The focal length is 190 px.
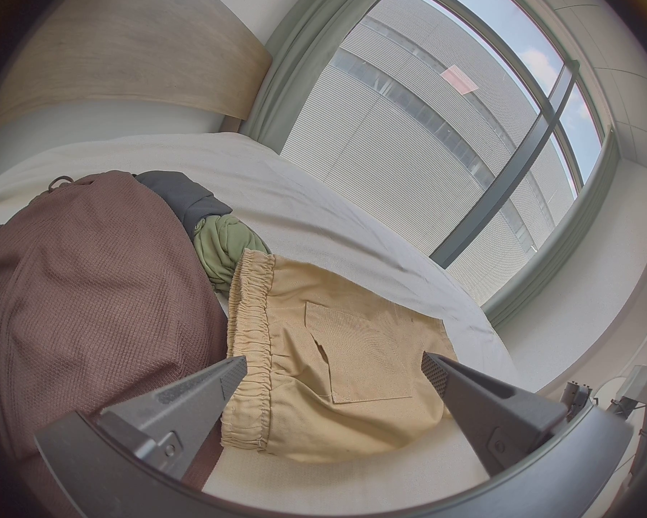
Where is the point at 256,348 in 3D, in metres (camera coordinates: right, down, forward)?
(-0.049, 0.064, 0.123)

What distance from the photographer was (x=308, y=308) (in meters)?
0.210

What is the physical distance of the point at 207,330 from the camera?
0.137 metres

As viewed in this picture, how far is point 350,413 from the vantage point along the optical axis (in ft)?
0.377

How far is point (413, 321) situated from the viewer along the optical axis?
0.347 metres

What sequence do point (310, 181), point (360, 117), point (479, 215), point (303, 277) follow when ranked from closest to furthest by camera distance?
point (303, 277)
point (310, 181)
point (360, 117)
point (479, 215)

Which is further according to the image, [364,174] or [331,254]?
[364,174]

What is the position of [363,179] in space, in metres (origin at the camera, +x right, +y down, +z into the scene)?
(0.252, -0.503, 1.110)

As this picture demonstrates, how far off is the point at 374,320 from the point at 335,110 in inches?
46.43

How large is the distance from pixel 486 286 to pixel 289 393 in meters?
1.862

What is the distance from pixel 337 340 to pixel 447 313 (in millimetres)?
547

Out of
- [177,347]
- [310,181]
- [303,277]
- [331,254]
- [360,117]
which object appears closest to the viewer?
[177,347]

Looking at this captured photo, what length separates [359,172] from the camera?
109.3 cm

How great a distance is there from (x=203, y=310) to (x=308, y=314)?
0.359 feet

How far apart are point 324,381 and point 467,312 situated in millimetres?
929

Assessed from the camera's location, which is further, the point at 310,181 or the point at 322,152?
the point at 322,152

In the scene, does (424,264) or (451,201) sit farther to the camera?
(451,201)

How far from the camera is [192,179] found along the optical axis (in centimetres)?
31.5

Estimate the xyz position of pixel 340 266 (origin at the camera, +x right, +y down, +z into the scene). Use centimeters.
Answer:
(3.4, 1.5, 38.4)

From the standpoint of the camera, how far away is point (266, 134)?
2.985 ft

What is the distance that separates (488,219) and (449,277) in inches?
20.44

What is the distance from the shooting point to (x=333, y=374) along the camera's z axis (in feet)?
0.449

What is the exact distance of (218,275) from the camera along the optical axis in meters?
0.189
